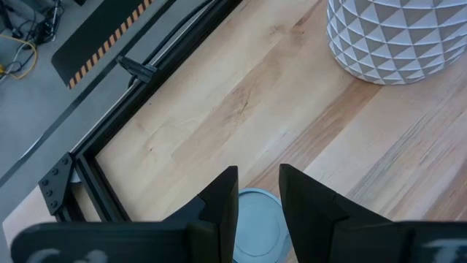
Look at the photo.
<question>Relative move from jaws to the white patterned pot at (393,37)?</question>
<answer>109 millimetres to the right / 64 millimetres up / 95 millimetres forward</answer>
